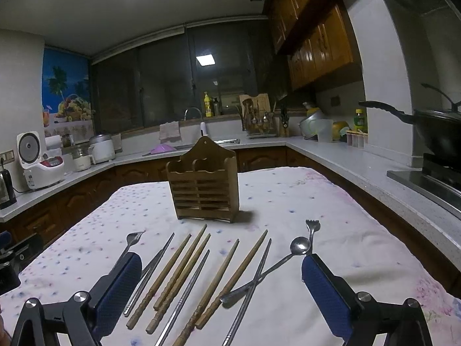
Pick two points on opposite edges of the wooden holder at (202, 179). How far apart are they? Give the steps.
Physical span ~ 18.9 cm
Edge pixels: (200, 138), (204, 218)
Apparent span = sqrt((204 - 200)**2 + (218 - 138)**2) = 80 px
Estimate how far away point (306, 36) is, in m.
1.068
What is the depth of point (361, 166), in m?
0.560
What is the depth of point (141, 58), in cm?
189.3
